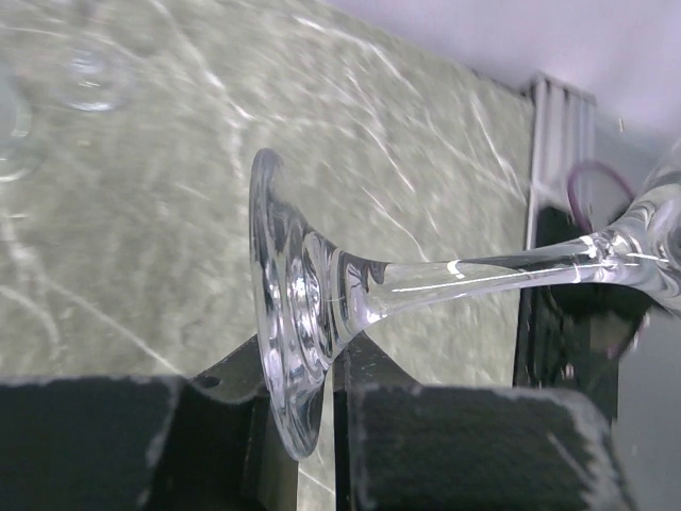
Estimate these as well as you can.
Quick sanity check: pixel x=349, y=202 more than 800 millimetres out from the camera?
No
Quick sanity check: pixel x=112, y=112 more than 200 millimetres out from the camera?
Yes
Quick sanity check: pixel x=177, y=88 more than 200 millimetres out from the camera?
Yes
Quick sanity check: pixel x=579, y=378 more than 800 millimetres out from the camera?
No
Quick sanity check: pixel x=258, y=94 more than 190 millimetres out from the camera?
Yes
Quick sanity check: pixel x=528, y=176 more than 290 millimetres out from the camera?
Yes
